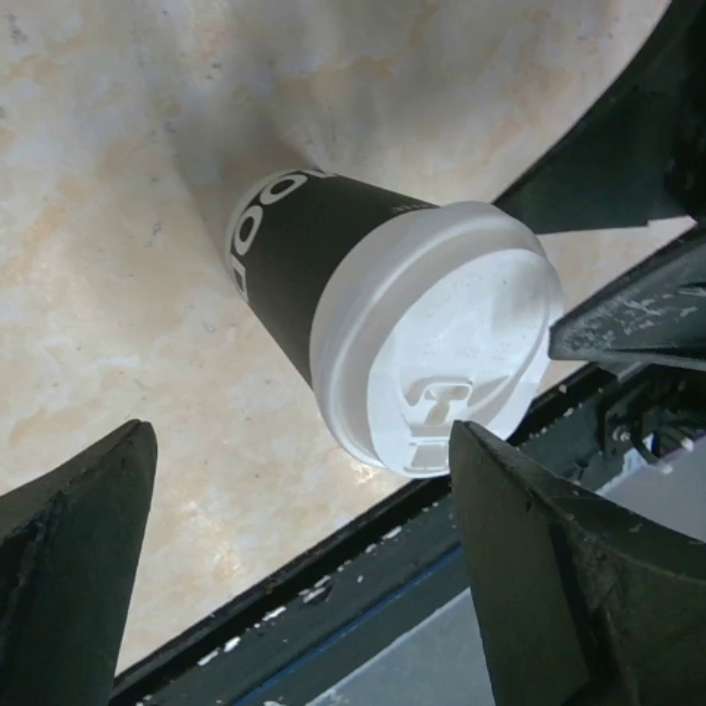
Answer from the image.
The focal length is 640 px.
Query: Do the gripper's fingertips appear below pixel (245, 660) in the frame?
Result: no
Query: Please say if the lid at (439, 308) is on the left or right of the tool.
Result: right
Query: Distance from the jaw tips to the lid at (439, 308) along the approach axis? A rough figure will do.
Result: 4 cm
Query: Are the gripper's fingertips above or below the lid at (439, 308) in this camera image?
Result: below
